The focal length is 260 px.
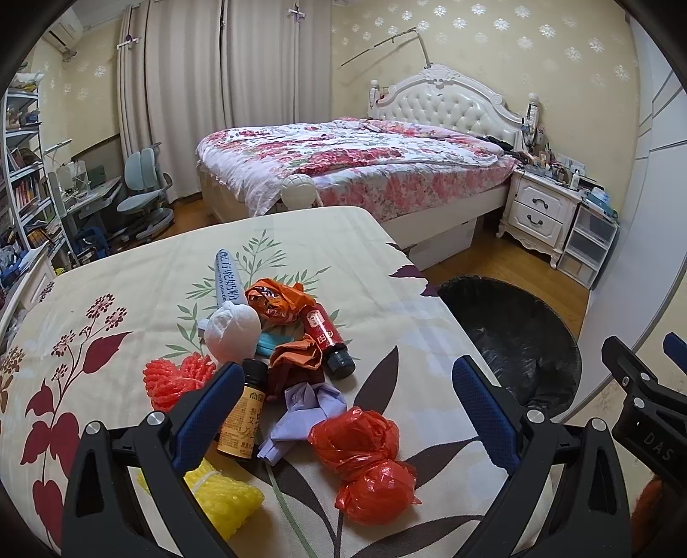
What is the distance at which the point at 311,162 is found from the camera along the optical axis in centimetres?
74.5

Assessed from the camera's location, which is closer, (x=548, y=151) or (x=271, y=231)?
(x=271, y=231)

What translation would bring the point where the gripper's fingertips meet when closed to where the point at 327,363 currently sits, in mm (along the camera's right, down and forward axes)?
(-13, 22, 66)

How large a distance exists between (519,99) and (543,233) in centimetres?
116.4

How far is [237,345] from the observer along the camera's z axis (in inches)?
7.04

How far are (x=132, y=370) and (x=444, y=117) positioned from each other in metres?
2.662

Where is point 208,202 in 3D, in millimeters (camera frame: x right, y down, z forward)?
(-1177, -739, 1964)

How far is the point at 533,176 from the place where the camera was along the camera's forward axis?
1.319m

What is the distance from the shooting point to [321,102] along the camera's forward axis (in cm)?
271.0

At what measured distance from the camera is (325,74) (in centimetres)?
249.2

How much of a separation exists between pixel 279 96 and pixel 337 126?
1.005 metres

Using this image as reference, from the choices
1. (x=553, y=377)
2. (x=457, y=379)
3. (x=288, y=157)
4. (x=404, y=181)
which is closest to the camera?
(x=457, y=379)

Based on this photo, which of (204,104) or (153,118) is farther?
(204,104)

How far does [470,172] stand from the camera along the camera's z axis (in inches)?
44.11

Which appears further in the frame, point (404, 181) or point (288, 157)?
point (404, 181)

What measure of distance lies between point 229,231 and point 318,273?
0.200m

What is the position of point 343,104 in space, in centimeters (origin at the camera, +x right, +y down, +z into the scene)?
(-2.6, -241.7, 284.6)

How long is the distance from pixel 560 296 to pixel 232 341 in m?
1.747

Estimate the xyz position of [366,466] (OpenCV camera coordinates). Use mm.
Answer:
(12, 99, 122)

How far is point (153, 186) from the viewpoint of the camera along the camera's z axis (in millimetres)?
1818

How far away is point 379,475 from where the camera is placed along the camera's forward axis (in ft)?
0.379

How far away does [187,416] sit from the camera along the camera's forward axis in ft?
0.225

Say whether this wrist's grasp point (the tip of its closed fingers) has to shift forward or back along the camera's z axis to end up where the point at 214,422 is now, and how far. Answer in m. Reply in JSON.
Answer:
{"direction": "back", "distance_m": 0.049}

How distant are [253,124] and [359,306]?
300.4 centimetres

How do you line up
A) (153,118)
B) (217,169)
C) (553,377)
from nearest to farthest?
(553,377), (217,169), (153,118)

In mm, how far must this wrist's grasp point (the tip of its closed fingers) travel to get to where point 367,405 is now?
76

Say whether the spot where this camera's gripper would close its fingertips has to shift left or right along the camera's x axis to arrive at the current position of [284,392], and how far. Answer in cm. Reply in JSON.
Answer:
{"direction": "left", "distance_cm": 4.2}
